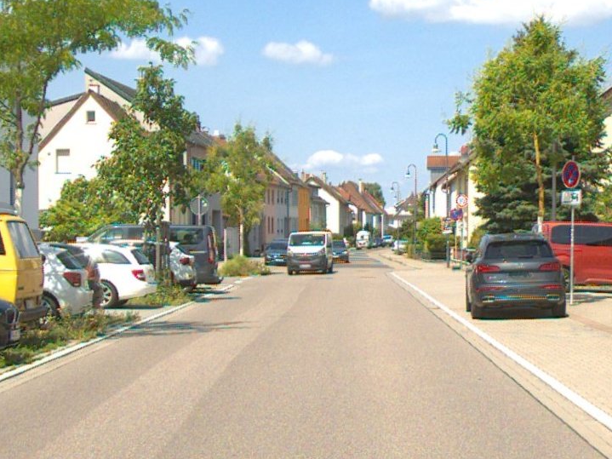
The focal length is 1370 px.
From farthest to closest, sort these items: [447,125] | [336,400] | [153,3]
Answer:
[447,125] → [153,3] → [336,400]

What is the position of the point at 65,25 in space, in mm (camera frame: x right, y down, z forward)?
(-3669, -2960, 21275)

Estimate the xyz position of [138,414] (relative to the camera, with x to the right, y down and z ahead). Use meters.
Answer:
(-1.52, 1.60, 12.58)

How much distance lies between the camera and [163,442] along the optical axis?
35.1 feet

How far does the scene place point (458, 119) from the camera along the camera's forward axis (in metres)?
33.1

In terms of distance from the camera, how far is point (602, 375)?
15.8 m

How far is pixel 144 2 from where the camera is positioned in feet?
75.4

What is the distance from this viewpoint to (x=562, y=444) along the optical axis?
10546 mm

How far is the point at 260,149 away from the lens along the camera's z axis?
6684 centimetres

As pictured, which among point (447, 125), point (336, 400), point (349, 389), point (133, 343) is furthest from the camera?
point (447, 125)

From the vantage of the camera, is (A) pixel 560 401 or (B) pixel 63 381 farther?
(B) pixel 63 381

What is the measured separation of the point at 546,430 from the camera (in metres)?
11.4

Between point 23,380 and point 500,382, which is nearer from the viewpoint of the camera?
point 500,382

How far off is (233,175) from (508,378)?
162 feet

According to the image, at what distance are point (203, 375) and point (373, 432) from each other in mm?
5327

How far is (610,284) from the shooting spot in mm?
37234

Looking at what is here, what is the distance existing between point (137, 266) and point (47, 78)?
10.7m

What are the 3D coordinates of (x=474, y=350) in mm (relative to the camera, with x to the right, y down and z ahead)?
(2415, 1659, 19609)

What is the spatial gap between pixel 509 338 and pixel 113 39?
8.29 metres

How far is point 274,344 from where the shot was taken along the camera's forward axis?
68.4 ft

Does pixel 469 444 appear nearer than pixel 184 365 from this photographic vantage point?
Yes

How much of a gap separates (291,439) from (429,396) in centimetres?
332

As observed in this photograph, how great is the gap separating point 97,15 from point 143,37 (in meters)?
1.13
